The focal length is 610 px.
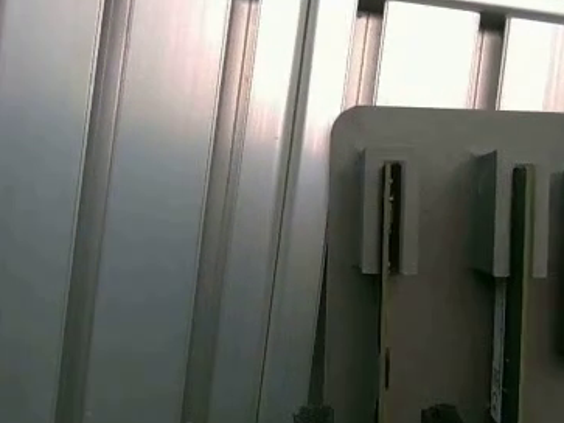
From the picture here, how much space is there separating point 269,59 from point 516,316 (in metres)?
0.109

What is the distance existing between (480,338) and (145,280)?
0.108 meters

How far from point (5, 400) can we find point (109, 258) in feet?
0.184

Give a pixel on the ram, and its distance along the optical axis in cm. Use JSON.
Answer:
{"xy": [386, 224], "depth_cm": 16.2}

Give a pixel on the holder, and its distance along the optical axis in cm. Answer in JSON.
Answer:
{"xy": [445, 344], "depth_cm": 18.7}

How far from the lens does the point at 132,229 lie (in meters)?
0.200

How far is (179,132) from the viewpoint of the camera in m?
0.200

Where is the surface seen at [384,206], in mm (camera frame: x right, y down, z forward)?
(28, -1, 165)

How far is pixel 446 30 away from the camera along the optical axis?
195mm

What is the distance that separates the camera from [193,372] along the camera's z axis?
0.200m

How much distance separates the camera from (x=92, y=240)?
7.93 inches

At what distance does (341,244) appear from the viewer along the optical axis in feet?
0.627

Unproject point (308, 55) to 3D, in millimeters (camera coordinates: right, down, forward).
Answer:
(9, -50, 198)

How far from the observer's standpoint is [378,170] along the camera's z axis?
16.8cm

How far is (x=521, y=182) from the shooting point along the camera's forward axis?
0.531ft

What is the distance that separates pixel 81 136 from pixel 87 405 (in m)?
0.086
